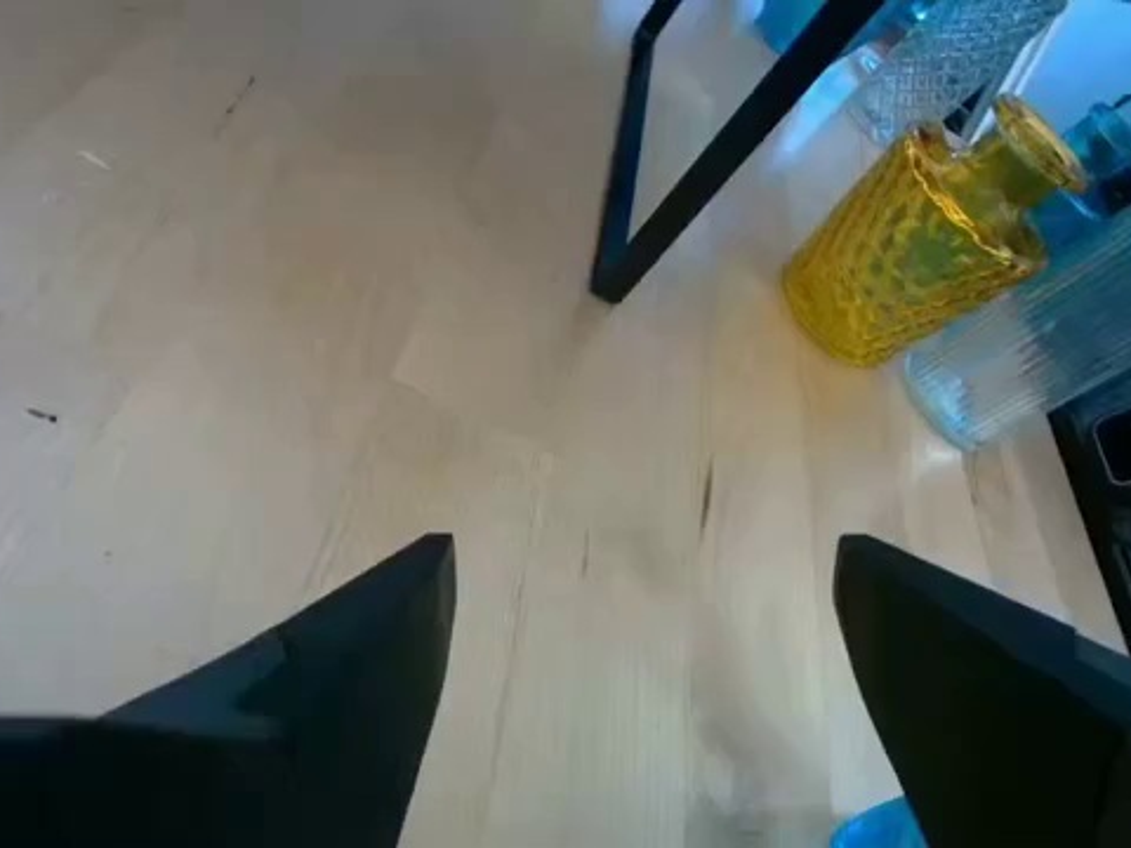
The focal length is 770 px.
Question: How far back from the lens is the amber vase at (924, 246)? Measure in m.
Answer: 0.271

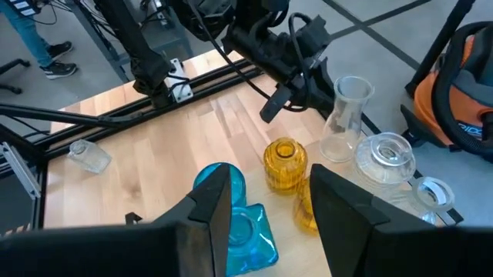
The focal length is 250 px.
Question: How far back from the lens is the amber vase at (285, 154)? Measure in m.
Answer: 0.330

